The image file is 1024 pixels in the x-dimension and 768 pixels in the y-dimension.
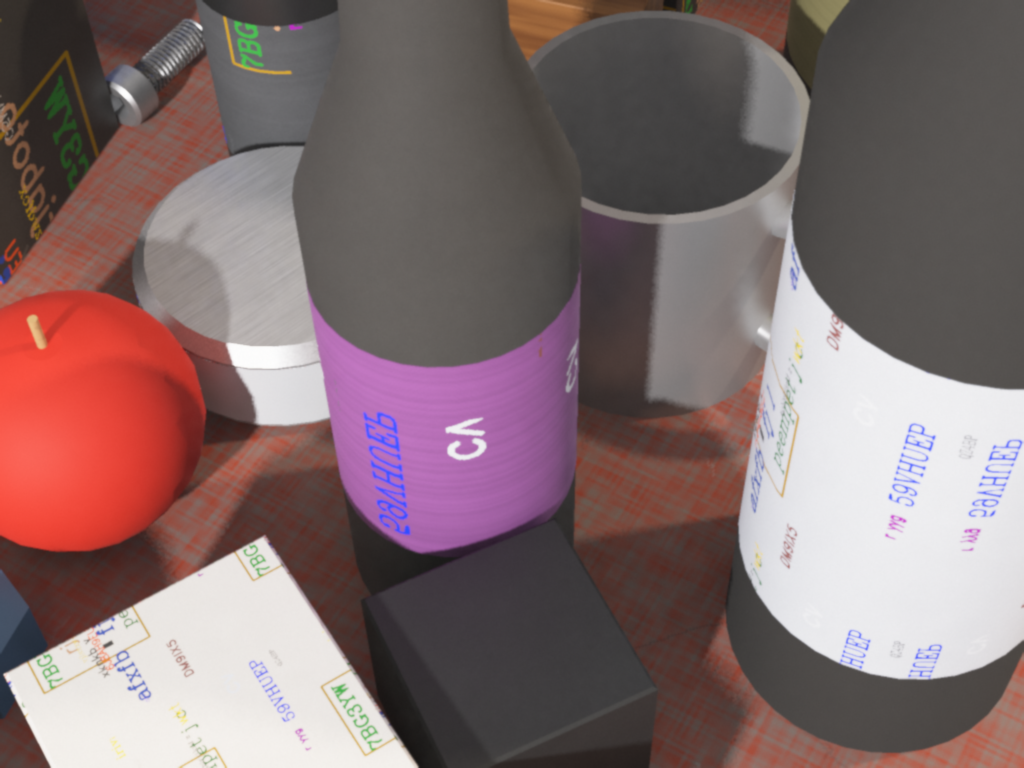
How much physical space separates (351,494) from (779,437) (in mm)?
113

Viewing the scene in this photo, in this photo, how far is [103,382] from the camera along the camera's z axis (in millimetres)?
412

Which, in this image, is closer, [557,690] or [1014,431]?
[1014,431]

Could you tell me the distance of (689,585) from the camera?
1.455 feet

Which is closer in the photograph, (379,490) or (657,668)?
(379,490)

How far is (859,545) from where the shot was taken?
0.346 metres

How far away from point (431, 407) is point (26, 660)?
14.5 cm

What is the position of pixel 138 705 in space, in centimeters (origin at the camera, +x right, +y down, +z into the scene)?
(-8.0, 6.9, 35.6)

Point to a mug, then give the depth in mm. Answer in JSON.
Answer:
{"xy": [675, 153], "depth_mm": 499}

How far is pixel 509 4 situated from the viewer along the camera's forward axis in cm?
52.4

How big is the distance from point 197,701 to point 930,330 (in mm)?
174

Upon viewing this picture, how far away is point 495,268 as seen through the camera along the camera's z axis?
0.325 metres

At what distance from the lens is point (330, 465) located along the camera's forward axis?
46.9 cm

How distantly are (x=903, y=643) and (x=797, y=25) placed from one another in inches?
8.24

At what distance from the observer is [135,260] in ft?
1.557

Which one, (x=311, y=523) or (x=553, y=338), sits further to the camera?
(x=311, y=523)

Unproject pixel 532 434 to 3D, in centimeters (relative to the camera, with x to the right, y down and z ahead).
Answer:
(0.5, 1.1, 37.5)

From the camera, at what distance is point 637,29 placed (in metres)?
0.462
